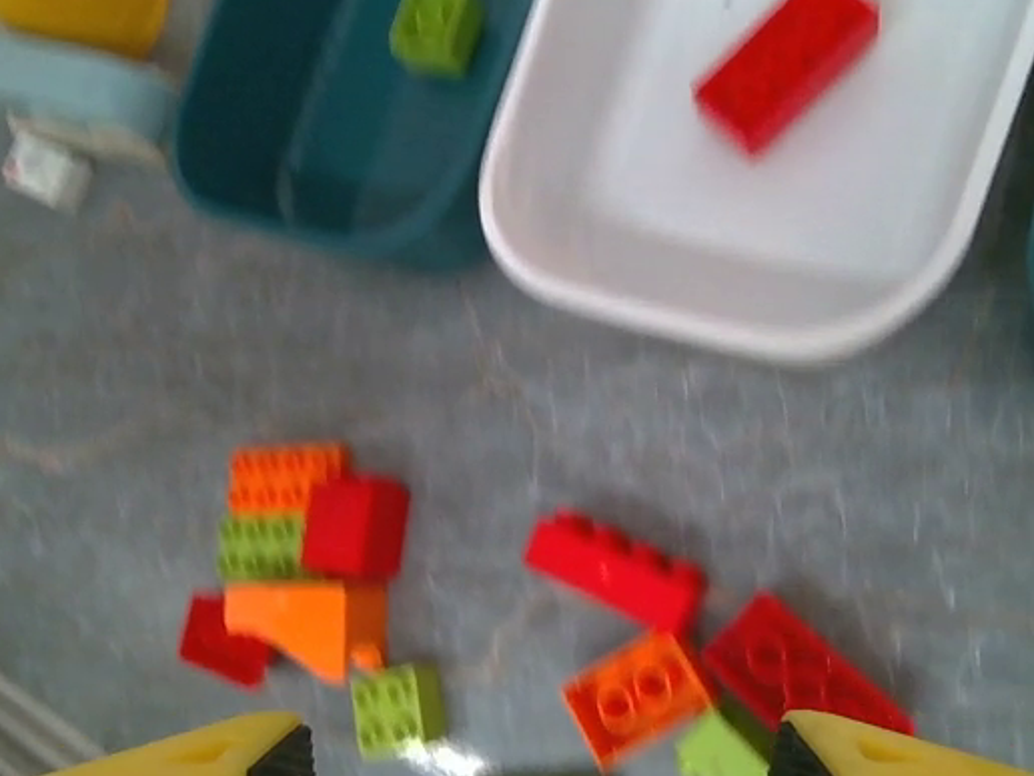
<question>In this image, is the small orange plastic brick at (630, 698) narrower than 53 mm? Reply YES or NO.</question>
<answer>YES.</answer>
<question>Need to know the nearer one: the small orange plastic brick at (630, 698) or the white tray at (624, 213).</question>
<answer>The small orange plastic brick.</answer>
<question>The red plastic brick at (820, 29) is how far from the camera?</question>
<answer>Approx. 28.2 cm.</answer>
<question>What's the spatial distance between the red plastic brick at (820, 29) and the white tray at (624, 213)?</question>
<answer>Approx. 9.7 cm.</answer>
